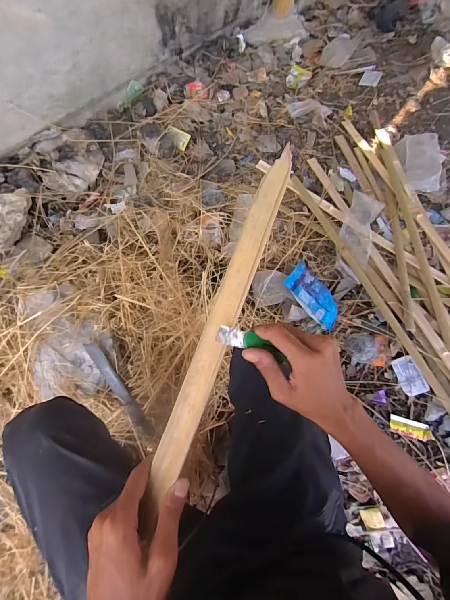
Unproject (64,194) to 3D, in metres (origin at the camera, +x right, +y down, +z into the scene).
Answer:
(-0.507, -0.333, 1.014)

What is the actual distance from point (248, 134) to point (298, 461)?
1.124m

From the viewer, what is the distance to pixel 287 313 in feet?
3.012

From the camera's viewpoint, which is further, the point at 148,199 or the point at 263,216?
the point at 148,199

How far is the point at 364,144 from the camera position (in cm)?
115.0

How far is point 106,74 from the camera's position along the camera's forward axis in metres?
1.070

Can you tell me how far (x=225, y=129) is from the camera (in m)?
1.202

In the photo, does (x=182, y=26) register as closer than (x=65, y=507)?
No

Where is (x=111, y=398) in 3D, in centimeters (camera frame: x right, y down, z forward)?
(-27.0, 23.6, 76.5)

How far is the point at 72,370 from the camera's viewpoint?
0.777 meters

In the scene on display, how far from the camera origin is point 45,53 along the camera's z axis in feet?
2.950

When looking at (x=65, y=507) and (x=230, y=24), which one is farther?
(x=230, y=24)

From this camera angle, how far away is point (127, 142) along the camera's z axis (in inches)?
44.32

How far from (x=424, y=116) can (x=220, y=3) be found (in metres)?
0.872

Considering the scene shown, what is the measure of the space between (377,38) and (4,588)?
2.153 m

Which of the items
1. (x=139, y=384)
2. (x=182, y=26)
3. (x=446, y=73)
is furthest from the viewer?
(x=446, y=73)

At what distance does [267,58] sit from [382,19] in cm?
55.2

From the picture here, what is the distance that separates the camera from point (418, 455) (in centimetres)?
83.2

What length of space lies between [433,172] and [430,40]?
28.19 inches

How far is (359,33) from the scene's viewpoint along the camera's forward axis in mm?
1388

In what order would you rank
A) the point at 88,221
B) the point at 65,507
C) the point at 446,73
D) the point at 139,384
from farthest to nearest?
1. the point at 446,73
2. the point at 88,221
3. the point at 139,384
4. the point at 65,507

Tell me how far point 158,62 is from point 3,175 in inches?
26.70

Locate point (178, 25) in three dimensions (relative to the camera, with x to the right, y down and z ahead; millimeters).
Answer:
(-163, -972, 1137)
